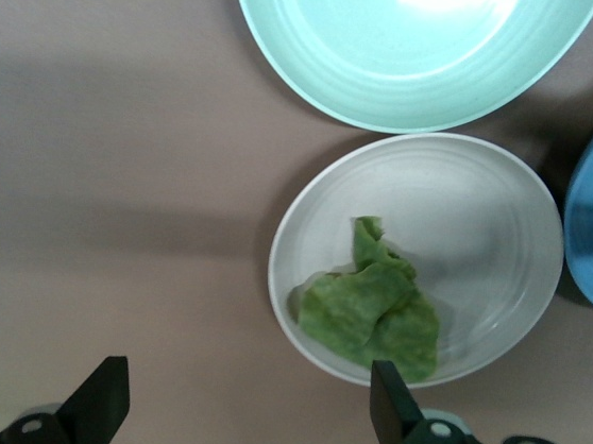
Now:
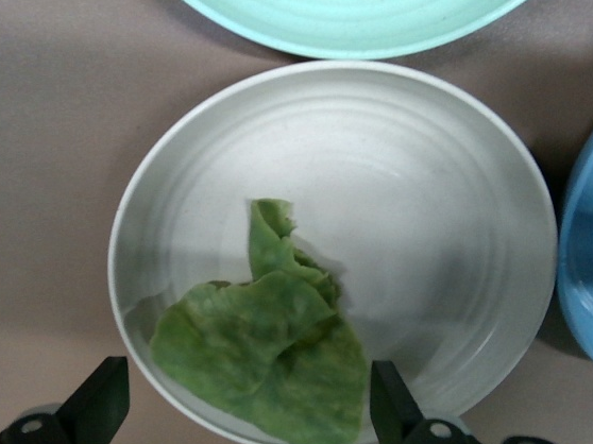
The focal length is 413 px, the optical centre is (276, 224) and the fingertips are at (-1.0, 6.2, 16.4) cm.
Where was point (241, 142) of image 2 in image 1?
[347, 182]
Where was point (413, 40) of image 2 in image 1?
[458, 117]
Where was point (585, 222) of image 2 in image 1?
[583, 212]
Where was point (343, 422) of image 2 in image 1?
[424, 361]
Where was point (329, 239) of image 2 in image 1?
[407, 239]
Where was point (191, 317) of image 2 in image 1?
[318, 297]
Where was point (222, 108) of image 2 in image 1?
[339, 167]
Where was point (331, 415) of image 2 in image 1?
[416, 357]
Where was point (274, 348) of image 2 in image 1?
[375, 314]
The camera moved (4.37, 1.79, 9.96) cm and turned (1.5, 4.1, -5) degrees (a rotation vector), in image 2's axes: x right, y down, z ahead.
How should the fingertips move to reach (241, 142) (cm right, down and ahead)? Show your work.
Same point in image 1: (347, 182)
Lens distortion: small
Corrected for the turn = (347, 182) rotated by (-1.5, -4.1, 5) degrees = (320, 198)
Parallax in x = 320 − 241 = 79 px
Pixels from centre = 320 − 276 = 44 px
Depth = (focal length × move right − pixels from centre × move ahead) ÷ parallax = (413 × 4.37 − 44 × 9.96) ÷ 79 = (1804.81 − 438.24) ÷ 79 = 1366.57 ÷ 79 = 17.3 cm
Right of the camera = (x − centre x) × depth ÷ focal length = (241 − 276) × 17.3 ÷ 413 = -1.5 cm
Down from the camera = (y − centre y) × depth ÷ focal length = (142 − 224) × 17.3 ÷ 413 = -3.4 cm
Offset = (right, down, depth) − fingertips = (-1.5, -3.4, 17.3) − (-1.0, 6.2, 16.4) = (-0.5, -9.6, 0.9) cm
Between the fingers? no
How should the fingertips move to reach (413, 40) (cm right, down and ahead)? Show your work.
Same point in image 1: (458, 117)
Lens distortion: small
Corrected for the turn = (458, 117) rotated by (-1.5, -4.1, 5) degrees = (431, 146)
Parallax in y = 146 − 40 = 106 px
Pixels from centre = 146 − 224 = -78 px
Depth = (focal length × move down − pixels from centre × move ahead) ÷ parallax = (413 × 1.79 − (-78) × 9.96) ÷ 106 = (739.27 − (-776.88)) ÷ 106 = 1516.15 ÷ 106 = 14.3 cm
Right of the camera = (x − centre x) × depth ÷ focal length = (413 − 276) × 14.3 ÷ 413 = 4.7 cm
Down from the camera = (y − centre y) × depth ÷ focal length = (40 − 224) × 14.3 ÷ 413 = -6.4 cm
Offset = (right, down, depth) − fingertips = (4.7, -6.4, 14.3) − (-1.0, 6.2, 16.4) = (5.7, -12.6, -2.1) cm
Between the fingers? no
